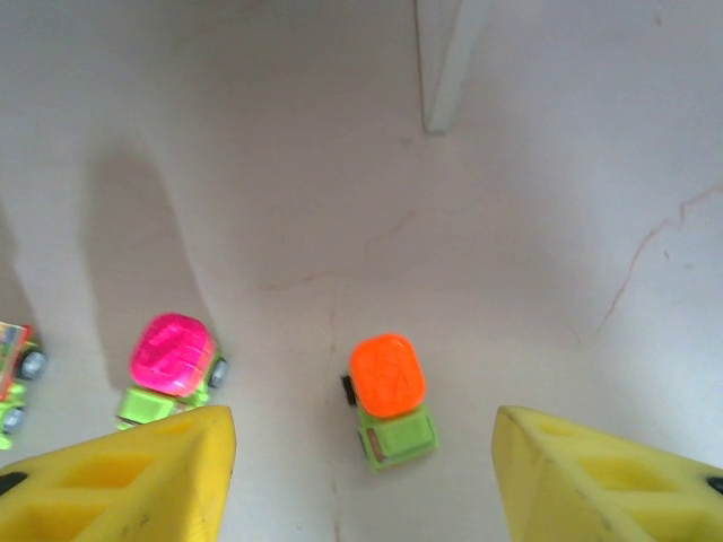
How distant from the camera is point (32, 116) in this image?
23.3 centimetres

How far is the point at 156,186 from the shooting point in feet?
0.729

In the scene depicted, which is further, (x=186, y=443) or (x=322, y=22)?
(x=322, y=22)

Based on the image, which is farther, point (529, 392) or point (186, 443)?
point (529, 392)

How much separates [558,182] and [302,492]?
19.2 centimetres

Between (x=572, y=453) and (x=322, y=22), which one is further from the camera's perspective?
(x=322, y=22)

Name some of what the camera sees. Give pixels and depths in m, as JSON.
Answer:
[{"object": "orange-top truck", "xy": [390, 398], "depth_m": 0.158}, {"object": "pink-top truck", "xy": [173, 364], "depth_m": 0.161}]

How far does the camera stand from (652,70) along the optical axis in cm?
25.5

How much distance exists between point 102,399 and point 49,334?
4.0 cm

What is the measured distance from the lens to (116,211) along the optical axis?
0.712 feet

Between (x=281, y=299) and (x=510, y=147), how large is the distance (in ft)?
0.470

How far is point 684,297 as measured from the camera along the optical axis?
0.691ft

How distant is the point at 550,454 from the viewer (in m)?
0.069

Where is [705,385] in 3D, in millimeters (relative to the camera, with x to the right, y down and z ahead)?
(156, 52, 198)

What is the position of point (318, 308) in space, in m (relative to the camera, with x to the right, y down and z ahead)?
(-0.019, 0.017, 0.204)

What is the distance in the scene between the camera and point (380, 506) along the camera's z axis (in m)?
0.179

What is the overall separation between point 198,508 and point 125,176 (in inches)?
7.68

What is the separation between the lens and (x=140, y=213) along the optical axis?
0.712ft
